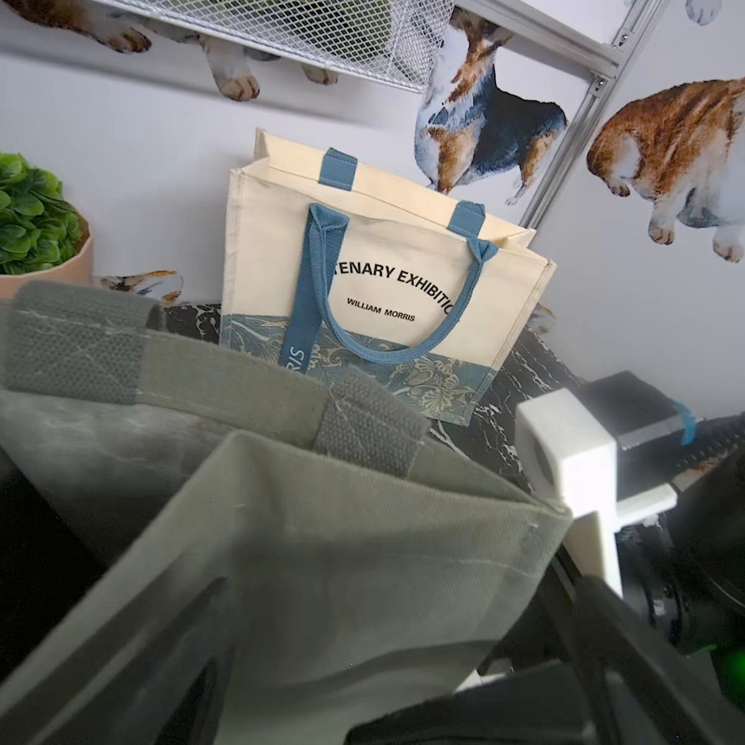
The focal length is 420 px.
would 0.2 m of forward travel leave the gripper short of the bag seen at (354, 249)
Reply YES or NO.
YES
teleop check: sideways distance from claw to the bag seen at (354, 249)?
Left: 0.056 m
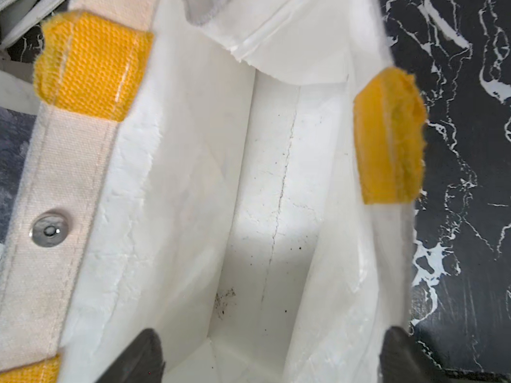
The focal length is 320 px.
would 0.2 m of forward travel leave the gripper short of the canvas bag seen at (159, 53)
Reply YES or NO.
NO
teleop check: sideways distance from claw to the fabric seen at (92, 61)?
Left: 0.075 m
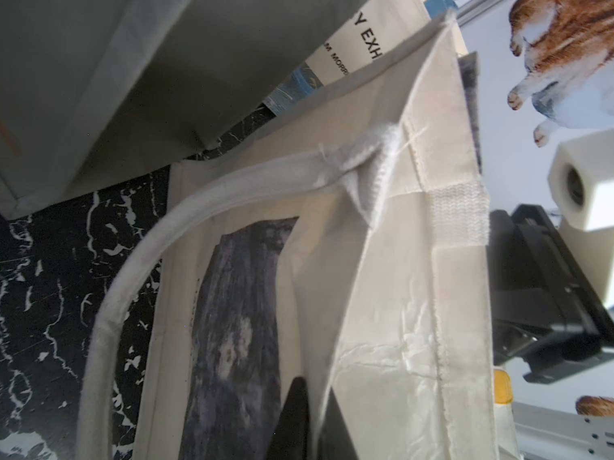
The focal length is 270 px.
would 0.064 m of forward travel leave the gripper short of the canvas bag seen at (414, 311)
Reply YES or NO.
YES
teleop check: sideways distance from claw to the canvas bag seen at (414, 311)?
Right: 0.071 m
